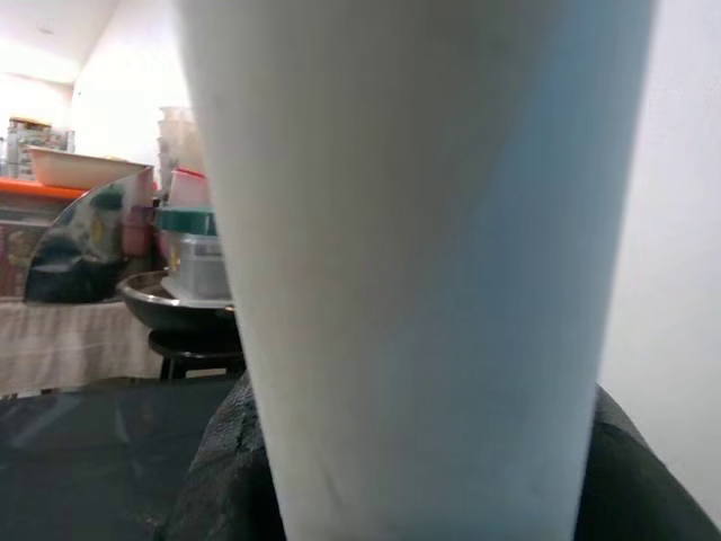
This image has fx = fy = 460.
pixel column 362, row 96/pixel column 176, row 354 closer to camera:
Pixel column 362, row 96
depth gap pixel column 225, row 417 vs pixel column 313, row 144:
1 inch
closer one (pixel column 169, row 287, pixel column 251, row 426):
Pixel column 251, row 426
